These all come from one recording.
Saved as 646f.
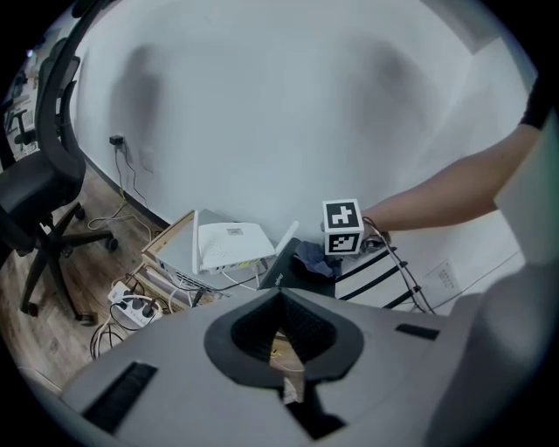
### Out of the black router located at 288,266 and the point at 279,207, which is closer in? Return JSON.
{"answer": "black router located at 288,266"}

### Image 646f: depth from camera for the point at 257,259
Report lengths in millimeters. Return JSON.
{"answer_mm": 304}

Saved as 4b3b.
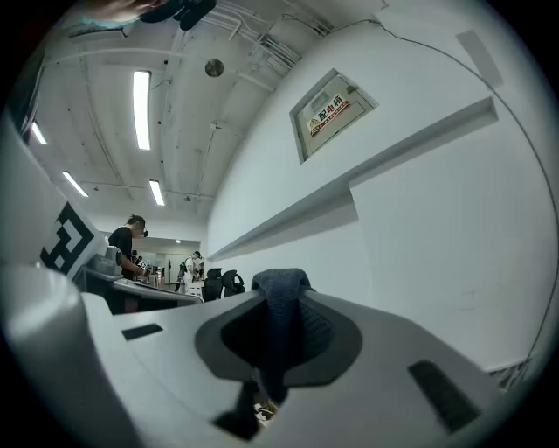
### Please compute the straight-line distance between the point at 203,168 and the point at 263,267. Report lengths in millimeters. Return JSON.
{"answer_mm": 2381}

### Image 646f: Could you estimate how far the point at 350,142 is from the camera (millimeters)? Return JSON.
{"answer_mm": 269}

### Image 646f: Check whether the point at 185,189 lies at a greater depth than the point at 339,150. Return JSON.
{"answer": true}

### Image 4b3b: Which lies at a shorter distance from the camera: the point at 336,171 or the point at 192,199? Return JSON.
{"answer": "point at 336,171"}

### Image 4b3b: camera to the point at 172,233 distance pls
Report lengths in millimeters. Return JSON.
{"answer_mm": 3596}

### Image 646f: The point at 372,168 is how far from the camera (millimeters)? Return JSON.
{"answer_mm": 287}

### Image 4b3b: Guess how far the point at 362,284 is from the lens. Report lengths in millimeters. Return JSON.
{"answer_mm": 497}

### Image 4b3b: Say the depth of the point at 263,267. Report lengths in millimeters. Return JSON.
{"answer_mm": 1201}

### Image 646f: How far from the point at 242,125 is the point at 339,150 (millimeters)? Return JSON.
{"answer_mm": 256}

